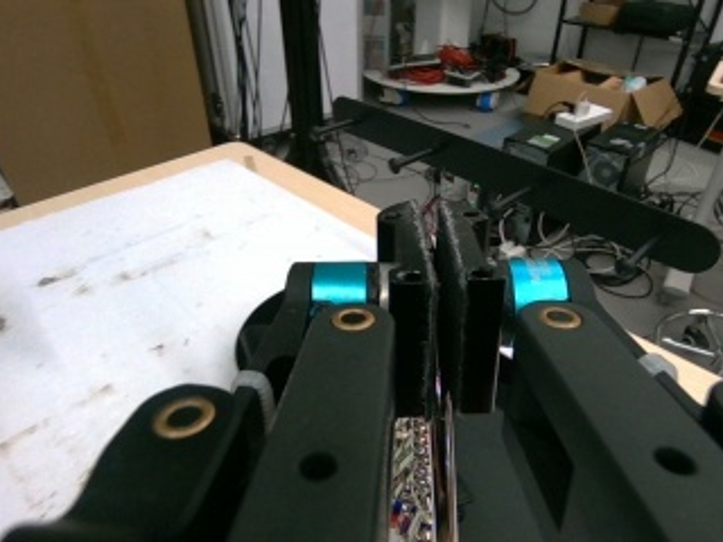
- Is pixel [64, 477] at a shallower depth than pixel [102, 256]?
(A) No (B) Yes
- (B) Yes
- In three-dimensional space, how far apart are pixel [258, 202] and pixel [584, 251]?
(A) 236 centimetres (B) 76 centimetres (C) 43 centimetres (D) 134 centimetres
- (D) 134 centimetres
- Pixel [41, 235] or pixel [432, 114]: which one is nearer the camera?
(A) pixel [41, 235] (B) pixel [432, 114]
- (A) pixel [41, 235]
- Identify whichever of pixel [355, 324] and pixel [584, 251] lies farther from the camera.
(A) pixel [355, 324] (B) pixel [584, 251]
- (B) pixel [584, 251]
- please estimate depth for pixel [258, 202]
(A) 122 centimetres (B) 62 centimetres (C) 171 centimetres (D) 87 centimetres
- (B) 62 centimetres
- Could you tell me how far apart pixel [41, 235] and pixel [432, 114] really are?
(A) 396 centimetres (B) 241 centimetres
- (B) 241 centimetres
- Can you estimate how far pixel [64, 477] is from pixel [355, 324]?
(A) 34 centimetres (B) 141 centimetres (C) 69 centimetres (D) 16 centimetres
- (A) 34 centimetres
